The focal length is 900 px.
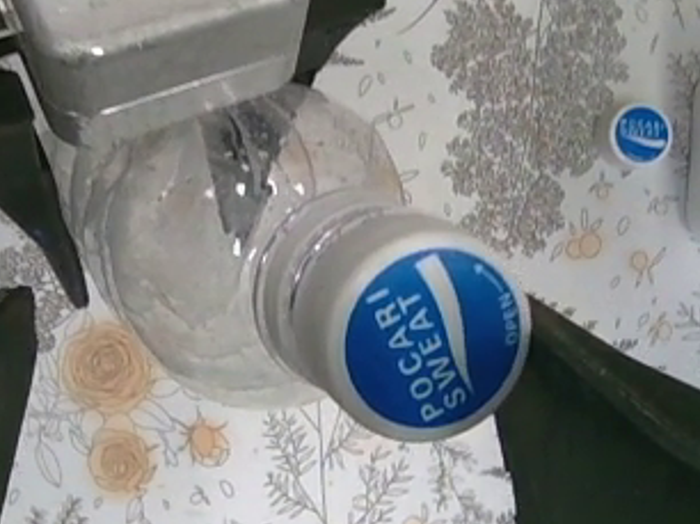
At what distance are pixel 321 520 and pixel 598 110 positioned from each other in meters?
0.222

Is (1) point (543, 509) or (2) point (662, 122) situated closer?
(1) point (543, 509)

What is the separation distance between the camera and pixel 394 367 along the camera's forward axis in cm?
11.9

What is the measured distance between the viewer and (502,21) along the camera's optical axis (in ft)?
1.339

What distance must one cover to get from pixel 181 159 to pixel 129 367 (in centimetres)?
25.7

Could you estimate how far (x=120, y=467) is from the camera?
0.394m

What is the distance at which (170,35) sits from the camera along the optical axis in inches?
4.75

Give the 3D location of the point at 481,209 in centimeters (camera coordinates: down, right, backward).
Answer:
(-2.4, 5.8, -41.1)

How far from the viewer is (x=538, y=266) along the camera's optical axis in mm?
416

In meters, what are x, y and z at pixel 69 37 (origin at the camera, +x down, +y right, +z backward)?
(-0.030, -0.037, -0.115)

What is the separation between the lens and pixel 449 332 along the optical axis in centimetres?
12.0

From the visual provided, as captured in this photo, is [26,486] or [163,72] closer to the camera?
[163,72]

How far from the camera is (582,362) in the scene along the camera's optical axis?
0.366ft

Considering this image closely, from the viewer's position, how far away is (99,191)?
0.566 feet

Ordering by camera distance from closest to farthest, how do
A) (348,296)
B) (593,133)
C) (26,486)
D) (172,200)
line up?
1. (348,296)
2. (172,200)
3. (26,486)
4. (593,133)

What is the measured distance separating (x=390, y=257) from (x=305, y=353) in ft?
0.070

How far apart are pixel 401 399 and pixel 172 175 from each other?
0.060 m

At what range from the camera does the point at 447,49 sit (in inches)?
15.96

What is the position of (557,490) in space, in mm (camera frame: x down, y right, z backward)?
(29, 26, -118)

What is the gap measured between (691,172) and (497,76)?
98mm

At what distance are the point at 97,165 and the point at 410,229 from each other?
0.270ft

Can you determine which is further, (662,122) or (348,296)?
(662,122)

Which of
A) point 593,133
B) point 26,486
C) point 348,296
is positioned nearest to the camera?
point 348,296
